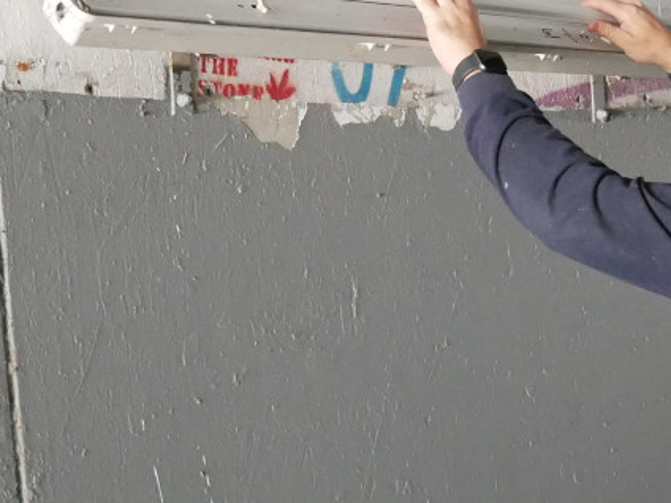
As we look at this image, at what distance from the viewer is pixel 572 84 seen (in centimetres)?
196

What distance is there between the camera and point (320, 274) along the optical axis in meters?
1.65

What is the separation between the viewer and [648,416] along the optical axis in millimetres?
2057

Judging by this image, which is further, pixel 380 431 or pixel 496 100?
pixel 380 431

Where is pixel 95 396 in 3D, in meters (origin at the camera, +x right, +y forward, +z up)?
(-0.29, 1.47, -0.18)

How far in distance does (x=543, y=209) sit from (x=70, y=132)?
0.60 meters

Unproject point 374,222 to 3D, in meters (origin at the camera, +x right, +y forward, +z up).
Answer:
(0.06, 1.71, 0.04)

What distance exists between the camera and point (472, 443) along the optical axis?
5.96 ft

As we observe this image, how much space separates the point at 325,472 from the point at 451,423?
0.24m

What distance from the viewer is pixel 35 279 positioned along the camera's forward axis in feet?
4.67

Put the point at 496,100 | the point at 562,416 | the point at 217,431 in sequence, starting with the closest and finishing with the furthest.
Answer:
the point at 496,100 < the point at 217,431 < the point at 562,416

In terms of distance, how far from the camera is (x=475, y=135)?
1286 millimetres

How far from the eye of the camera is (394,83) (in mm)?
1724

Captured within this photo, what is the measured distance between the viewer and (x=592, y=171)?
48.0 inches

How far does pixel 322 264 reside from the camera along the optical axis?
1.66 m

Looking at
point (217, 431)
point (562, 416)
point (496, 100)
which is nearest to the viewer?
point (496, 100)

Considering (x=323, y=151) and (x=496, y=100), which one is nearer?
(x=496, y=100)

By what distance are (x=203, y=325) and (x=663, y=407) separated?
96 cm

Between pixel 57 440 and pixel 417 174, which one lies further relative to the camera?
pixel 417 174

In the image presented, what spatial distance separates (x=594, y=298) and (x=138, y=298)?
849mm

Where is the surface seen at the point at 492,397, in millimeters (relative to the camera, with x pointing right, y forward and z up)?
(255, 1843, -236)

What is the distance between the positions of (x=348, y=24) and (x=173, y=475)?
2.03 ft

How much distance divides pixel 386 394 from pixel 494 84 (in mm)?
593
